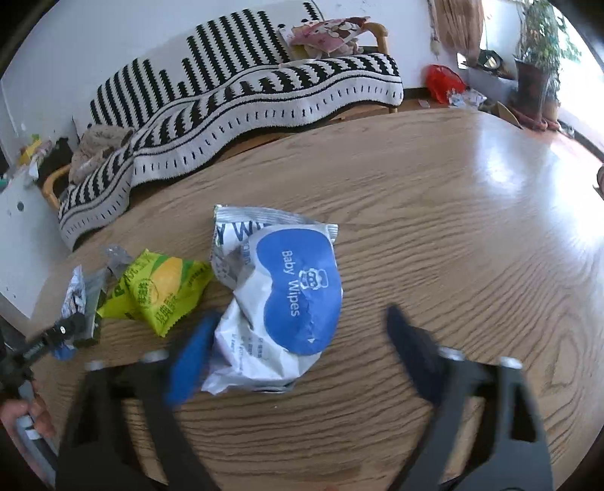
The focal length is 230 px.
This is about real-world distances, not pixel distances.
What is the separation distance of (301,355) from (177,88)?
4.379 feet

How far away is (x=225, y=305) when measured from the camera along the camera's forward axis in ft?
0.52

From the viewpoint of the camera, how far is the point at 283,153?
0.930 feet

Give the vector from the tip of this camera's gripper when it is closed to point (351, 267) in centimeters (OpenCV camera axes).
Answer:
(3.1, -2.3, 2.6)

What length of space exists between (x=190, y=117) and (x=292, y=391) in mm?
829

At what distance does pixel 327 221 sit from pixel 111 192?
0.89 m

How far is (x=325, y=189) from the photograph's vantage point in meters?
0.21

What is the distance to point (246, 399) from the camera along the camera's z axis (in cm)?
11.2

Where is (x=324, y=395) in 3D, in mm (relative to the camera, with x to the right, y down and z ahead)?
(11, 80, 107)

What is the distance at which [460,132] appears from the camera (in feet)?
0.80

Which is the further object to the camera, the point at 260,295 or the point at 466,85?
the point at 466,85

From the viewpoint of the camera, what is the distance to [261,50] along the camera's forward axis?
2.886ft

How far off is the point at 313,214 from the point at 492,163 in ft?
0.74

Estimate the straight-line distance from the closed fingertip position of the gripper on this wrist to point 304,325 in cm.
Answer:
4.0

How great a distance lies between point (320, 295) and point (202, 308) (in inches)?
4.26

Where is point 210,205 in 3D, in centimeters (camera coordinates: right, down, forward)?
(-10.6, -4.8, 24.7)

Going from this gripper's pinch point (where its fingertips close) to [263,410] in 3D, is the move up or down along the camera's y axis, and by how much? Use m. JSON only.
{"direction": "down", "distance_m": 0.056}

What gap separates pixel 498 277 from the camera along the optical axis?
119 mm

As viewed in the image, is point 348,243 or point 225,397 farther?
point 348,243

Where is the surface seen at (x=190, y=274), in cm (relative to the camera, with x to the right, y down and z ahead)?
(-8.2, 2.0, 15.3)

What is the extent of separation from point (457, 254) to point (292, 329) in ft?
0.42

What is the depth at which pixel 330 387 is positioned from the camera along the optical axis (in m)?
0.11

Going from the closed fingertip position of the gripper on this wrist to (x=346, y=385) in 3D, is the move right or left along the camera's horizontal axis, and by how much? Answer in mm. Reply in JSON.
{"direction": "right", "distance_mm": 22}

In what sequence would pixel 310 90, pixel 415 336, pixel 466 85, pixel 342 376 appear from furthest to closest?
1. pixel 466 85
2. pixel 310 90
3. pixel 342 376
4. pixel 415 336

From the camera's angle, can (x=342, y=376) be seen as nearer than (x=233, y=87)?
Yes

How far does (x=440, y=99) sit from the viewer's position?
1.42 metres

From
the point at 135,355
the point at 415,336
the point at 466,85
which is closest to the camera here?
the point at 415,336
